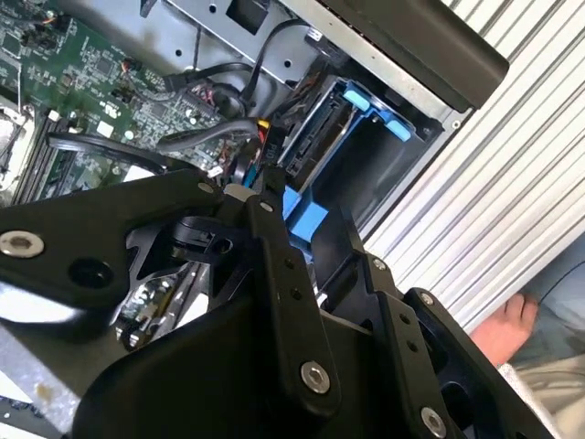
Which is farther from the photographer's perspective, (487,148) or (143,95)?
(487,148)

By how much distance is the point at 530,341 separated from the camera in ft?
2.197

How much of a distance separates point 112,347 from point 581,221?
0.512 m

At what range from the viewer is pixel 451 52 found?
18.8cm

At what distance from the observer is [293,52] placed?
0.254 m

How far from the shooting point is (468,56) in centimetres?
18.9

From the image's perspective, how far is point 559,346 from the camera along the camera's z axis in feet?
2.165

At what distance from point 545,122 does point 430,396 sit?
0.402m

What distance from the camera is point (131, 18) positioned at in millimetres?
324

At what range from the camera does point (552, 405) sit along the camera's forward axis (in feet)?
2.020

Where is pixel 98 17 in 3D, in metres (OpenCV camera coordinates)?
(-0.174, -0.181, 0.323)

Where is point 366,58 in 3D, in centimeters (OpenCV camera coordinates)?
(3.9, -8.4, 19.0)

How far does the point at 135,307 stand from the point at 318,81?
331 millimetres

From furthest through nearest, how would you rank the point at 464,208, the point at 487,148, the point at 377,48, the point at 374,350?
the point at 464,208
the point at 487,148
the point at 377,48
the point at 374,350

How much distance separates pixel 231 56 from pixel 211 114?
57 millimetres

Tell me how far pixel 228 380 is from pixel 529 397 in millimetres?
743

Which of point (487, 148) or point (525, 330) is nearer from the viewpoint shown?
point (487, 148)

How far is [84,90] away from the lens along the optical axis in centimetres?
33.6

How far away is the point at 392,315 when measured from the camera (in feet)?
0.298

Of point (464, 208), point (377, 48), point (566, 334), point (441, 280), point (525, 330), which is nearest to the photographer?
point (377, 48)

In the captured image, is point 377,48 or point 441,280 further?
point 441,280

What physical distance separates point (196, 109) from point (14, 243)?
0.306 metres

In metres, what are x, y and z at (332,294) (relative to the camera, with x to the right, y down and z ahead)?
(0.015, 0.027, 0.131)
